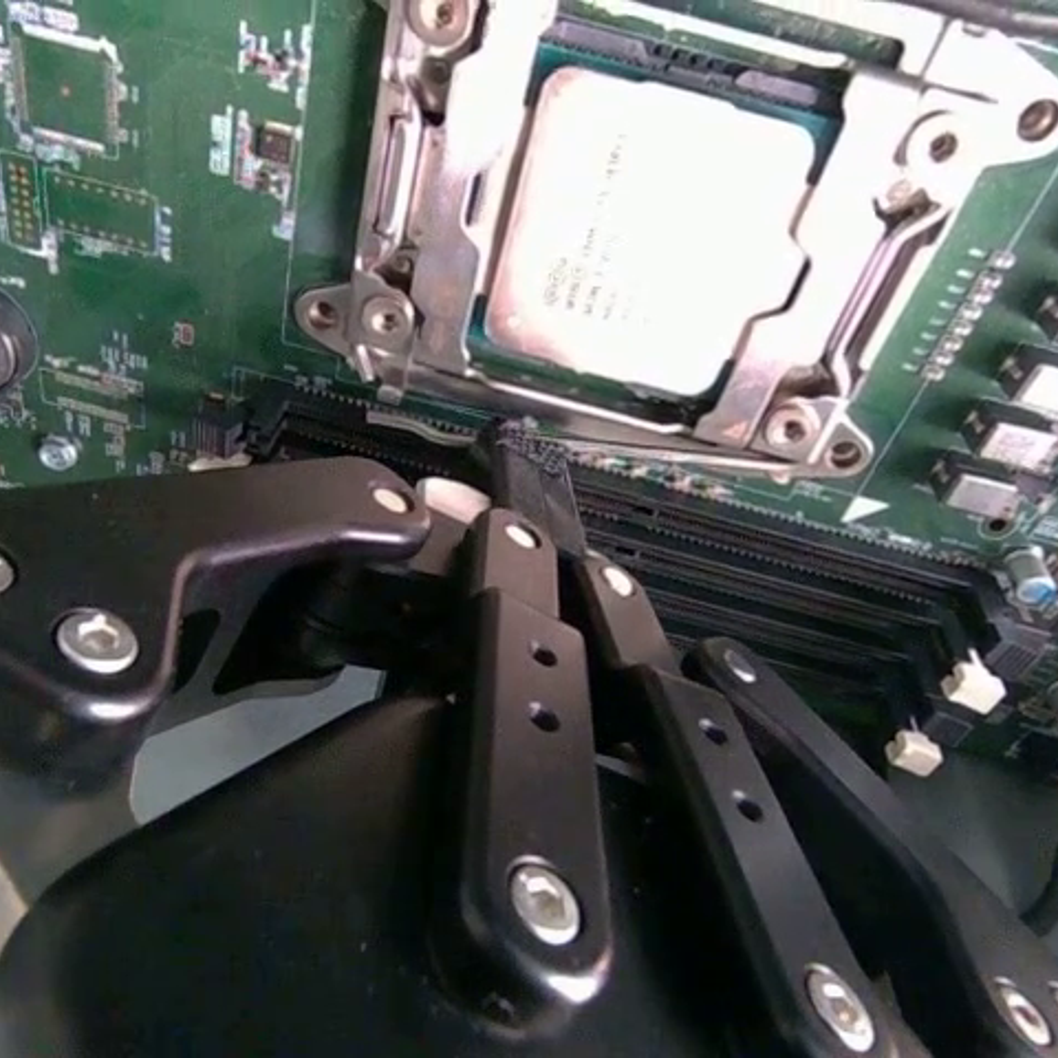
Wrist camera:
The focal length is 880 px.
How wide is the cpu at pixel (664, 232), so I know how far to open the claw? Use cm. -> 4.3 cm
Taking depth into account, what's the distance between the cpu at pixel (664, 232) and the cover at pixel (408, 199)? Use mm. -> 39 mm
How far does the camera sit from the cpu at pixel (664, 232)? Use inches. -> 5.0 in
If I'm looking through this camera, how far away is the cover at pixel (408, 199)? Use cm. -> 13.2 cm
